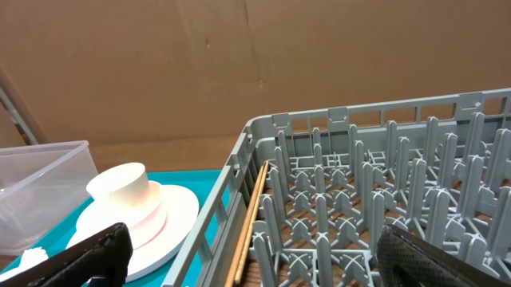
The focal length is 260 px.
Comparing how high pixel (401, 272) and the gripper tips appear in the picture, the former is lower.
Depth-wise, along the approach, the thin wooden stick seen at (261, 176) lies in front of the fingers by 29.6cm.
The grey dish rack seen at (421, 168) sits 27.3cm from the camera.
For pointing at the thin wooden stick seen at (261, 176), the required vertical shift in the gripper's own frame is down.
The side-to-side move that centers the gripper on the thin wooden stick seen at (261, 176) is 1.2cm to the right.
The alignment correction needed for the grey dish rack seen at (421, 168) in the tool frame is 17.7cm to the right and 6.7cm down.
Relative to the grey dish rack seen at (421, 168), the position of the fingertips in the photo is lower.
